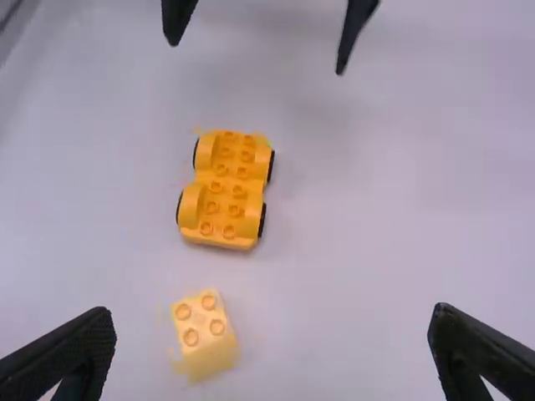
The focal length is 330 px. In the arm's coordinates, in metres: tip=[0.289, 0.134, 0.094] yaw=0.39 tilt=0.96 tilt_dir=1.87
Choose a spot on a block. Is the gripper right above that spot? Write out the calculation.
Block: pixel (205, 335)
Going straight down, the gripper lands at: (246, 356)
Offset right in the image ≈ -0.026 m
Offset up in the image ≈ 0.010 m
Image right, in the arm's axes = (cos(yaw), sin(yaw)) = (cos(0.39), sin(0.39)) = (0.925, 0.380)
Image up, in the arm's axes = (-sin(yaw), cos(yaw)) = (-0.380, 0.925)
Move = offset right × image right + offset up × image up = -0.026 × (0.925, 0.380) + 0.010 × (-0.380, 0.925) = (-0.028, -0.001) m
Target = tip + move = (0.289, 0.134) + (-0.028, -0.001) = (0.261, 0.133) m
Length of the move = √((-0.028)² + (-0.001)²) = 0.028 m
Lined up (within 0.02 m)? 0.028 ≥ 0.02, so no
